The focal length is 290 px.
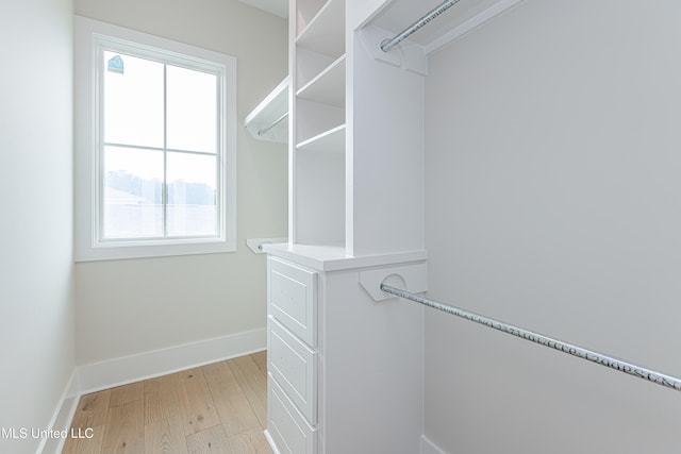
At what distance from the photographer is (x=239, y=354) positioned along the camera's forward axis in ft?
7.59

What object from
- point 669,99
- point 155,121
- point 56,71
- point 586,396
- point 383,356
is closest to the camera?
point 669,99

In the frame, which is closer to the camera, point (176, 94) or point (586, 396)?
point (586, 396)

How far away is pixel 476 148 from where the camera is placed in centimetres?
108

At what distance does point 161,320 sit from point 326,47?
2089 mm

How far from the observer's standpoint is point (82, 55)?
178 cm

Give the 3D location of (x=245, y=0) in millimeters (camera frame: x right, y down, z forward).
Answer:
(-759, -1807, 2295)

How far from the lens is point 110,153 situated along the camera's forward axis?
1.94m

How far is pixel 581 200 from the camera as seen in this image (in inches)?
31.9

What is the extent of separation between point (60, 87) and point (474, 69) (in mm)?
2009

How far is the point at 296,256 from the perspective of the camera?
1.16m

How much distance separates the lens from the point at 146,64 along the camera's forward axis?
80.9 inches

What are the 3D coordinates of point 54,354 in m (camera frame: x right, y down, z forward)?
(-1.40, 0.63, 1.41)

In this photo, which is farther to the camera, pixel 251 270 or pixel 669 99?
pixel 251 270

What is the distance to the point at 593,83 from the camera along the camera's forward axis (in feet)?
2.56

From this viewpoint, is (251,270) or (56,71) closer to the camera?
(56,71)

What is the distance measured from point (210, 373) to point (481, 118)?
2.28 meters

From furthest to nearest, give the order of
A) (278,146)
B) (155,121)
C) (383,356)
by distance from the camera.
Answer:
(278,146) → (155,121) → (383,356)

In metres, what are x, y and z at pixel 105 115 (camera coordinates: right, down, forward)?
(-1.56, -0.74, 1.91)

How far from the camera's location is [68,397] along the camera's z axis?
160 cm

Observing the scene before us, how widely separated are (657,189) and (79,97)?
2697 mm

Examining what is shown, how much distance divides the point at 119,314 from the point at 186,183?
3.30 ft

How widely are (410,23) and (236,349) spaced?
7.89ft
